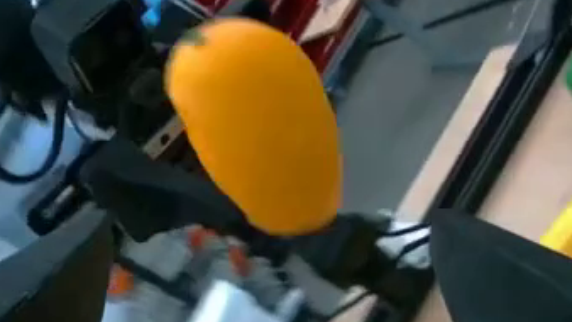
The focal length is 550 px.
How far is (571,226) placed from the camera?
20.32 inches

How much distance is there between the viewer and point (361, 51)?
15.125 feet

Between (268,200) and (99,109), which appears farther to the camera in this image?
(99,109)

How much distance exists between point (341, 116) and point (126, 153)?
165.00 inches

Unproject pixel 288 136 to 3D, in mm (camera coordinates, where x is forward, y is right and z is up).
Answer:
(201, 0, 9)

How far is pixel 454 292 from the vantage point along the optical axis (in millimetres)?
102

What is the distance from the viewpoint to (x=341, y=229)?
670 mm

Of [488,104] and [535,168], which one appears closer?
[535,168]

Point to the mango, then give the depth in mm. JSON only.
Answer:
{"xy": [254, 146], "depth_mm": 199}

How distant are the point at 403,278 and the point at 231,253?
7.940ft

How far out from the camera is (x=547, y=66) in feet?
2.312

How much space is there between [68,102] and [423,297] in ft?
1.676

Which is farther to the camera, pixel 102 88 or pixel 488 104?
pixel 488 104

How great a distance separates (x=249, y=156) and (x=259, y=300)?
2.704 meters

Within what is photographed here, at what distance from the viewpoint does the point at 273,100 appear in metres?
0.190

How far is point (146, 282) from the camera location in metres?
2.570

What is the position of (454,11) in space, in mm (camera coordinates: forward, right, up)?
(3491, 1024, 931)

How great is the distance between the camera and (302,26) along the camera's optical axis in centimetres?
422.3
